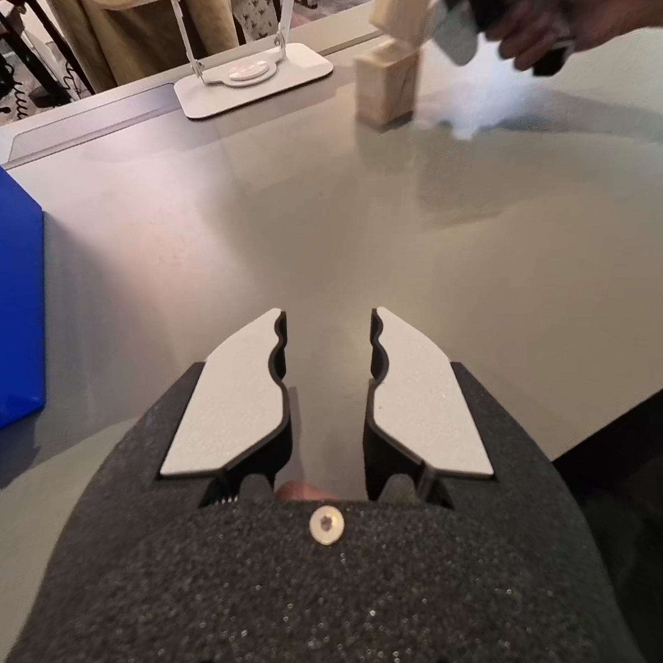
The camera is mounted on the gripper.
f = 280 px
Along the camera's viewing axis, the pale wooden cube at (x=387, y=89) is 0.290 m out.
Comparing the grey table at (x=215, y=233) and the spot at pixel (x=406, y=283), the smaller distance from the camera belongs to the spot at pixel (x=406, y=283).
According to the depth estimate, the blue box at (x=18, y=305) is 0.207 m from the camera.
